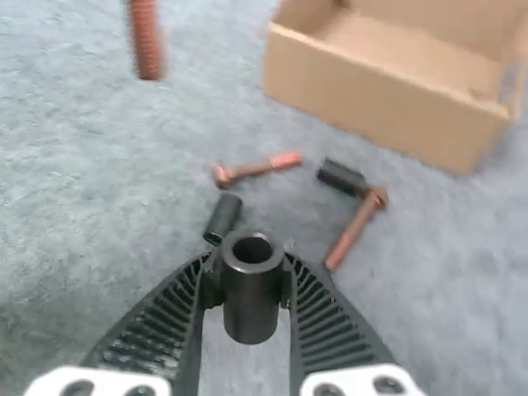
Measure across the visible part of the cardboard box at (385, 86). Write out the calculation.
True size ≈ 19.8 cm
Edges: (263, 86), (521, 86)
Apparent size = 521 - 263 = 258 px
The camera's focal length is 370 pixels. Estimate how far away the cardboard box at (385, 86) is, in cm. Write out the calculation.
Depth = focal length × true size / apparent size = 370 × 19.8 / 258 = 28.4 cm
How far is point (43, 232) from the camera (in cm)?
25.7
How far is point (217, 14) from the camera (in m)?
0.407
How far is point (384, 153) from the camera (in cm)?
31.2
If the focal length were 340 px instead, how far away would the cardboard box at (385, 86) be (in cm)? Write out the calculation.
Depth = focal length × true size / apparent size = 340 × 19.8 / 258 = 26.1 cm
